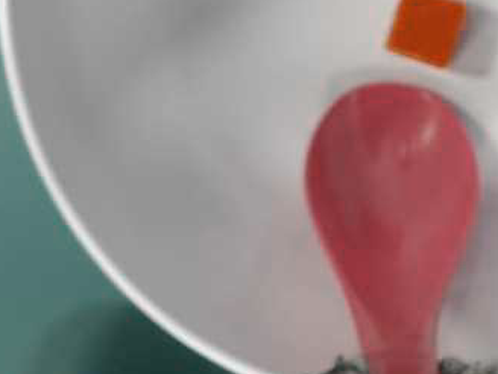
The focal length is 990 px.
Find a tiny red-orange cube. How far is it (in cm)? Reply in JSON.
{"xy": [430, 19], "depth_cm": 22.1}
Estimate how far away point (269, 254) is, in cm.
22.2
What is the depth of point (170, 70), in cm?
22.4
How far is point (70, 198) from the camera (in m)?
0.195
